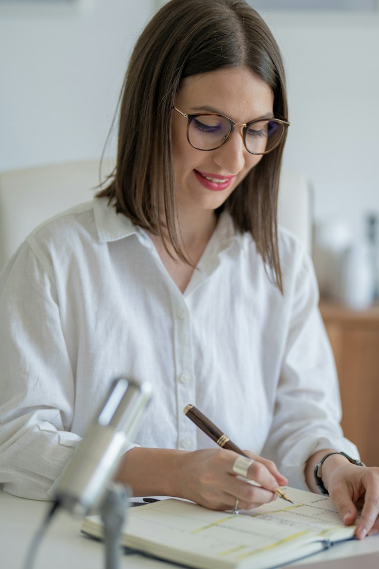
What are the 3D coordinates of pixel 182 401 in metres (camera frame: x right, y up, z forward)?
(-0.01, -0.19, 1.35)

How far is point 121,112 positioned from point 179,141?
0.40ft

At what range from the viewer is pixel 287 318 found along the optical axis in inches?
58.7

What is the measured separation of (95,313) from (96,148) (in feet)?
4.65

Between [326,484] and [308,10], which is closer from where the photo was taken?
[326,484]

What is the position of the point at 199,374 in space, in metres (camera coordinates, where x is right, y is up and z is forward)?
(0.02, -0.15, 1.39)

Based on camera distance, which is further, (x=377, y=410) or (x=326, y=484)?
(x=377, y=410)

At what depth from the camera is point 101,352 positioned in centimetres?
132

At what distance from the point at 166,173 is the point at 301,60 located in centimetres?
145

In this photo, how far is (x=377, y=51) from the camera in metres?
2.64

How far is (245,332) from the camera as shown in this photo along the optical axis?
145 centimetres

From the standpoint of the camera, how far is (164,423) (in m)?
1.34

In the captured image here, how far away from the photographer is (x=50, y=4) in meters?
2.57

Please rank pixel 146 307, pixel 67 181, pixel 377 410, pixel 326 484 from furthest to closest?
1. pixel 377 410
2. pixel 67 181
3. pixel 146 307
4. pixel 326 484

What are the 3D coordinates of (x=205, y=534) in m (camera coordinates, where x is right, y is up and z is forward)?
(0.02, -0.28, 0.91)

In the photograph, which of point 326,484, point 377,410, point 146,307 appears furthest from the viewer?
point 377,410

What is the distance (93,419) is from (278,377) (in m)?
0.83

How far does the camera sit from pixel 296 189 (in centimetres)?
178

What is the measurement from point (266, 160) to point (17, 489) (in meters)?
0.71

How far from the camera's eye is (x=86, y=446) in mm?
672

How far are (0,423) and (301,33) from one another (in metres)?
1.86

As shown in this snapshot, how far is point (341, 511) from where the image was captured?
39.6 inches

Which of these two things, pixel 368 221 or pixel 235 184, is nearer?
pixel 235 184
